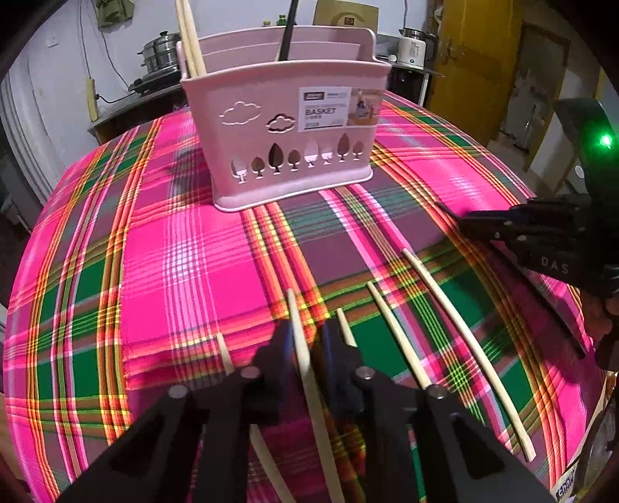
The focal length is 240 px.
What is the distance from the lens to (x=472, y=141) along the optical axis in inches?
11.22

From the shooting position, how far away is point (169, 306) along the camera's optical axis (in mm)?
133

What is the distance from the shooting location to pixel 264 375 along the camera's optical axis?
3.19 inches

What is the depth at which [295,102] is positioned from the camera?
0.421ft

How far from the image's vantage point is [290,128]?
14.5cm

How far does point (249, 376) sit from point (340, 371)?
3.3 cm

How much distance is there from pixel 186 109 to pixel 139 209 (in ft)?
1.05

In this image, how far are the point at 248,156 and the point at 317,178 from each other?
6.3 centimetres

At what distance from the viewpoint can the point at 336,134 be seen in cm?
16.1

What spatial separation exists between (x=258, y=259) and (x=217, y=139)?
0.09 m

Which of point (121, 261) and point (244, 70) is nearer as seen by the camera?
point (244, 70)

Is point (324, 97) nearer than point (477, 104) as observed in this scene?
Yes

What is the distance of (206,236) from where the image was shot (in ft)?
0.54

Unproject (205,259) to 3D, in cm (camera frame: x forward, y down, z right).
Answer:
(15.4, -0.5, -6.9)

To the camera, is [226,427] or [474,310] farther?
[474,310]

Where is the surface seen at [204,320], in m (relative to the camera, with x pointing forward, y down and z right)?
(0.130, 0.032, -0.060)

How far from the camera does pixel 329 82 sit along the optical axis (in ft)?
0.40

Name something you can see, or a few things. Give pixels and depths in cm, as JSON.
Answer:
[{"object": "pale chopstick", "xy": [304, 355], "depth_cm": 11.9}]
